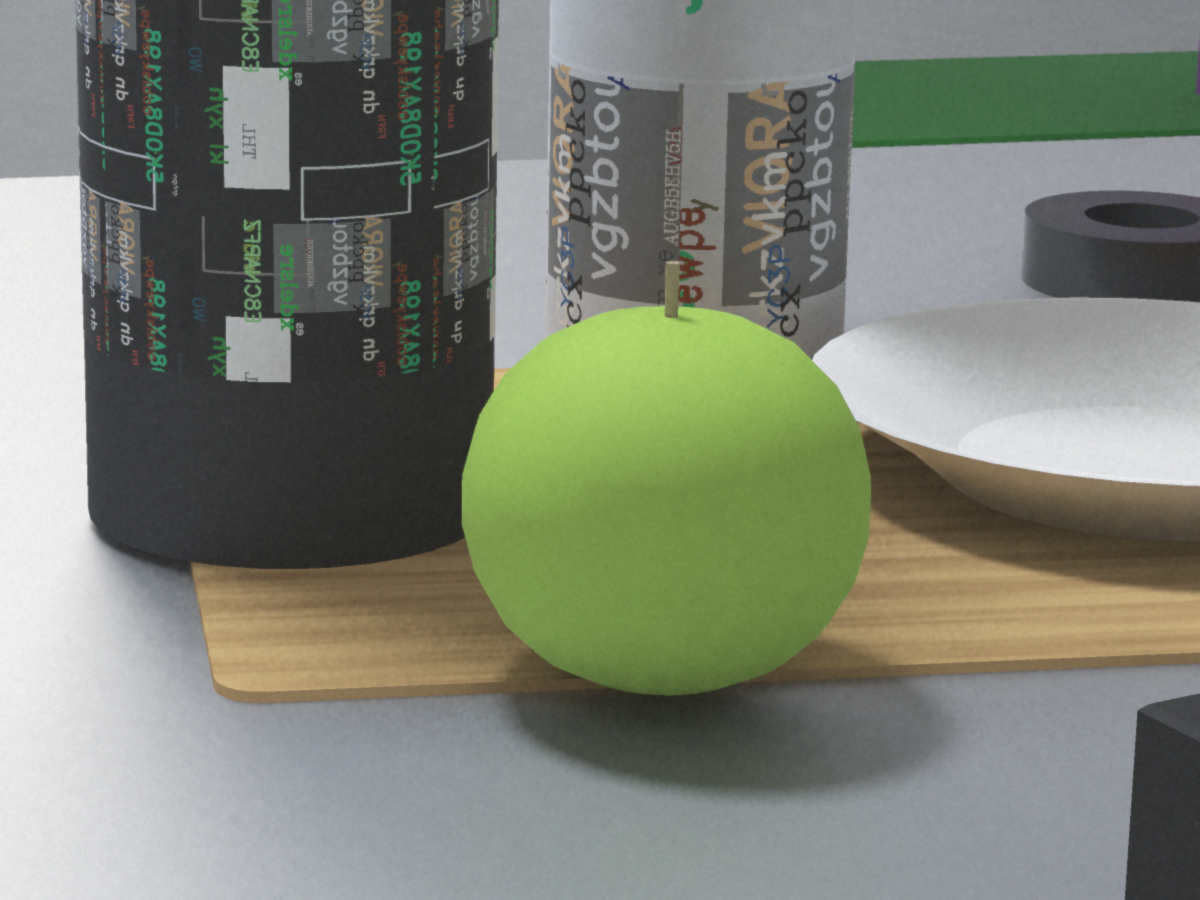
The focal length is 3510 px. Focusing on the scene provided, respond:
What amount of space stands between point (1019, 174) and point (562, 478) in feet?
1.721

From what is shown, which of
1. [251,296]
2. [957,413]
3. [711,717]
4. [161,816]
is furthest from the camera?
[957,413]

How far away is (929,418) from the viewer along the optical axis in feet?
2.657

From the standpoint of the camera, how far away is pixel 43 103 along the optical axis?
168.09 inches

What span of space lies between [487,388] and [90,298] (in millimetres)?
86

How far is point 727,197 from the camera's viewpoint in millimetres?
824

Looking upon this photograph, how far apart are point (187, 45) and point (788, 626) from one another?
17.2 centimetres

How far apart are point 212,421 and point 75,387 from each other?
153 millimetres

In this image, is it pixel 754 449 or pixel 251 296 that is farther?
pixel 251 296

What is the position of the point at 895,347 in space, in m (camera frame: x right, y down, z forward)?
(0.070, -0.024, 0.831)

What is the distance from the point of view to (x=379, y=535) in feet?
2.382

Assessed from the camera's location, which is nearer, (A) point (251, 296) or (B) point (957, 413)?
(A) point (251, 296)

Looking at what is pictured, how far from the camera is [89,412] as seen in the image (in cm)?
74.3

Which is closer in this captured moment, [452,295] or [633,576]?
[633,576]

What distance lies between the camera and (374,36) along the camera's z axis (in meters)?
0.695

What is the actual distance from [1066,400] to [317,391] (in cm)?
21.0

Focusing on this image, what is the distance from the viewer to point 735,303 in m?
0.832

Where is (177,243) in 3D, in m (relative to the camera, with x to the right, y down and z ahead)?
(-0.085, -0.042, 0.707)

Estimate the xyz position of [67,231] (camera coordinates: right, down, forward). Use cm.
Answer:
(-15.5, -6.3, 101.8)

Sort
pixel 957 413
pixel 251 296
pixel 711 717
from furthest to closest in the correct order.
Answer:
pixel 957 413, pixel 251 296, pixel 711 717

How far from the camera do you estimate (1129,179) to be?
111.6cm

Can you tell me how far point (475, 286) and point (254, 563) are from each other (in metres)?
0.074

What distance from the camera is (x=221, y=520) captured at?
2.364 ft
